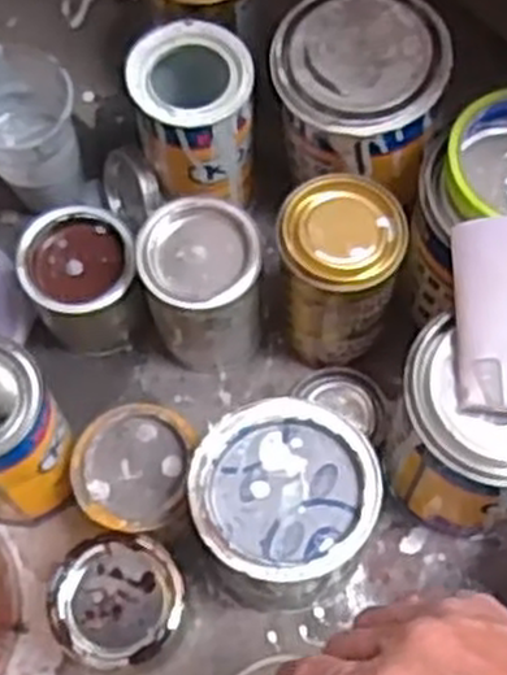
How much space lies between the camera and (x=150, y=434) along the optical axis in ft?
1.91

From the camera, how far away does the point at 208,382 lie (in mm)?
672

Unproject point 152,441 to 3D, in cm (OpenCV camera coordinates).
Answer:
(-5.8, 6.1, 58.0)

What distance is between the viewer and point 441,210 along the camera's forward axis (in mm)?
566

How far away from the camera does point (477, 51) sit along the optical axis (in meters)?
0.78

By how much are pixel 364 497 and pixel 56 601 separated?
18.1 centimetres

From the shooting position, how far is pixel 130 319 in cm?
68.0

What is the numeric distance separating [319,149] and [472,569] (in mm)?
281

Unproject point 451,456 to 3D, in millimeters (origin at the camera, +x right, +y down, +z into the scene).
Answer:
(103, 62, 507)

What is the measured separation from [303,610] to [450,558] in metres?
0.10

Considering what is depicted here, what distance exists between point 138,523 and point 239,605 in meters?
0.10

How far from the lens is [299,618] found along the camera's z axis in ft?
1.98

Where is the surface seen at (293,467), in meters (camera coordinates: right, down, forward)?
(0.022, 0.071, 0.536)

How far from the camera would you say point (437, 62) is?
1.948 ft

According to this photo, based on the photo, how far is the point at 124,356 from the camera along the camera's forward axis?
0.69 meters

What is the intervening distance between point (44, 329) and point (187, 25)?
22.1 cm

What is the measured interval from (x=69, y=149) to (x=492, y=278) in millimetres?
307

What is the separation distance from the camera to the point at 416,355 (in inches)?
20.63
